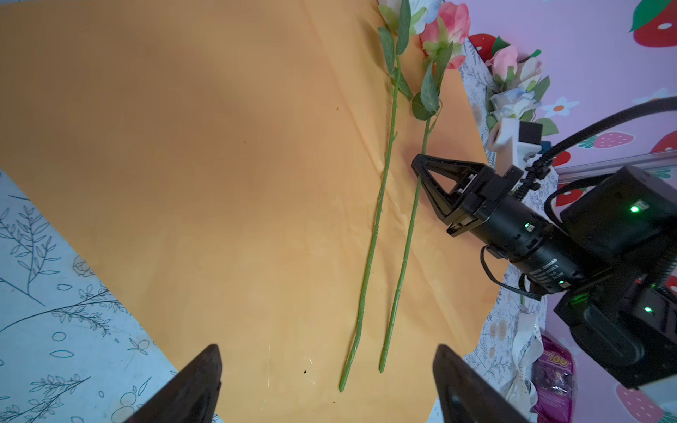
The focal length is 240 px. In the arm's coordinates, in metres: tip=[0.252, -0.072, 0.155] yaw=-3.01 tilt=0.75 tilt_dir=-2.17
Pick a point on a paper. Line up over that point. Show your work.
Paper: at (194, 122)
Going straight down, the gripper lands at: (242, 290)
Gap right in the image ≈ -0.044 m
Gap up in the image ≈ 0.136 m
Image right, in the arm's axes = (cos(yaw), sin(yaw)) = (cos(-3.01), sin(-3.01)) = (-0.991, -0.131)
Image up, in the arm's axes = (-sin(yaw), cos(yaw)) = (0.131, -0.991)
Move = gap right * image right + gap up * image up = -0.044 * (-0.991, -0.131) + 0.136 * (0.131, -0.991) = (0.061, -0.129) m
New position = tip + move = (0.252, -0.072) + (0.061, -0.129) = (0.313, -0.201) m
Length of the move = sqrt(0.061^2 + (-0.129)^2) = 0.143 m
Lined up before the move (within 0.02 m)? 0.143 >= 0.02, so no
